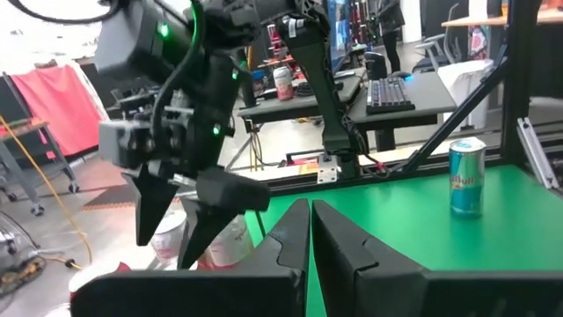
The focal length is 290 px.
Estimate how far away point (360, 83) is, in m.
1.18
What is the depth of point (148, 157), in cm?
22.8
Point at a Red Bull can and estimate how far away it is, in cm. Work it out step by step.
Location: (468, 148)
Endpoints: (467, 138), (467, 217)
Span in the image = 217 − 138 = 79 px
Actual span ≈ 14.0 cm
Depth = focal length × actual span ÷ span in the image = 290 × 14.0 ÷ 79 = 51.4 cm
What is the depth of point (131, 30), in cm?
20.5
